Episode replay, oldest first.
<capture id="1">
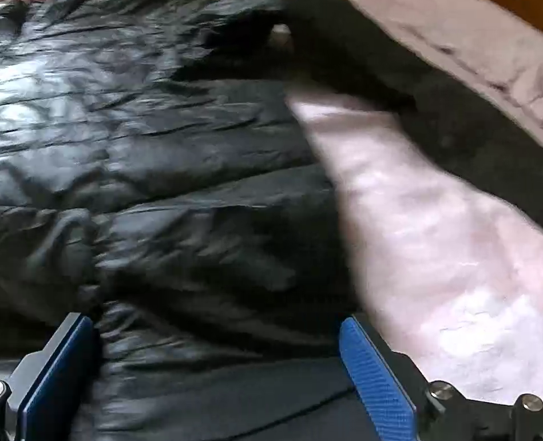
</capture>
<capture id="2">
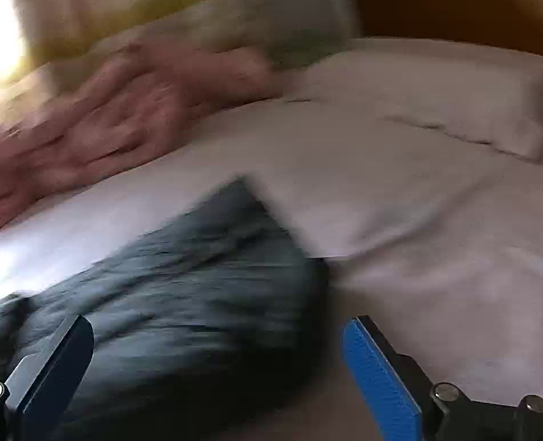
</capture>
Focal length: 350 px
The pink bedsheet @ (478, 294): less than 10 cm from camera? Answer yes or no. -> No
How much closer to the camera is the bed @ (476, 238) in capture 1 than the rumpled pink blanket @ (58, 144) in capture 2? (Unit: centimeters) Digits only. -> 53.6
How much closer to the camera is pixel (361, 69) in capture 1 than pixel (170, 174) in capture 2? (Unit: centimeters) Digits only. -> 36.7
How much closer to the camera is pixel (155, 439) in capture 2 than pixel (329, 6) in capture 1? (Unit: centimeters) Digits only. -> 11.2
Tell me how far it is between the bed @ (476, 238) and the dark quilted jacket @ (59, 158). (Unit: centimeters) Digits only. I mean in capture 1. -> 23.0
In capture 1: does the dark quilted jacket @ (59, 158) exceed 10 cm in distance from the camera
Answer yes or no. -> Yes
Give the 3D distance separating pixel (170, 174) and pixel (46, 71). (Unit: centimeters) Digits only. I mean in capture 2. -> 81.7
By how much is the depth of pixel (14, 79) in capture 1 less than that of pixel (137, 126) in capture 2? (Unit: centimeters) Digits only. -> 47.7
